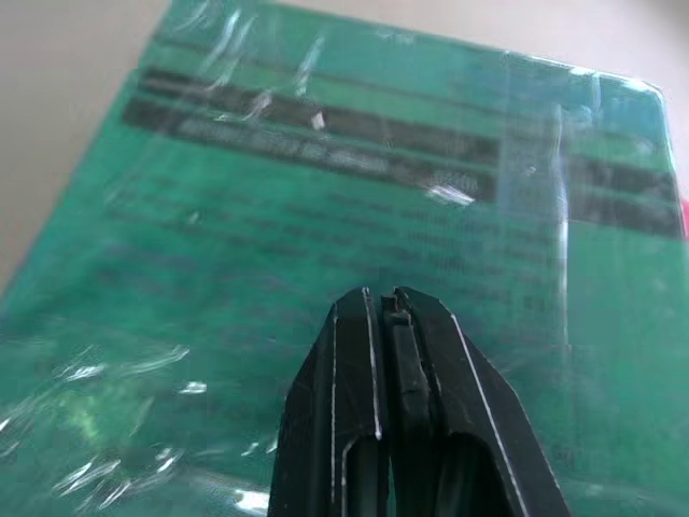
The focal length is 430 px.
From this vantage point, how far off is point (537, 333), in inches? 4.1
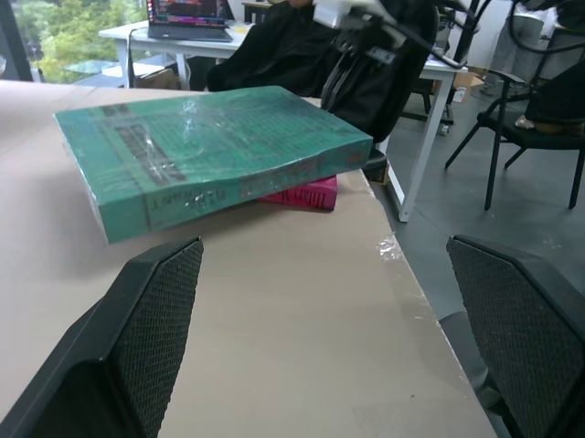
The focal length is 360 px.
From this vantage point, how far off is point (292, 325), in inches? 8.0
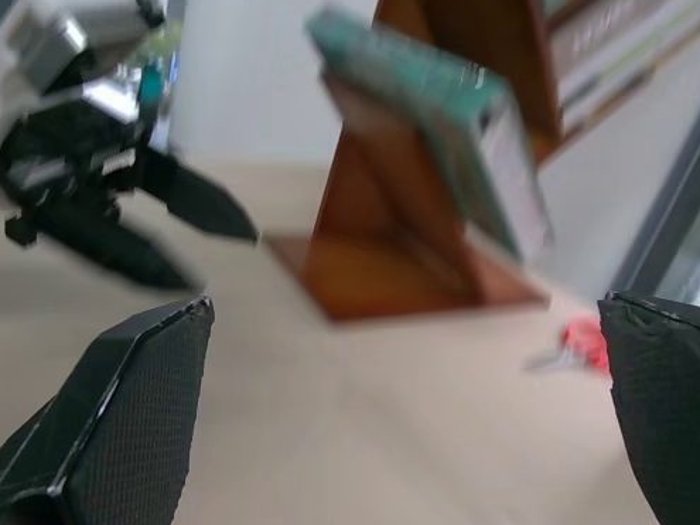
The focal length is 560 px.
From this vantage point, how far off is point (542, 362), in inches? 18.3
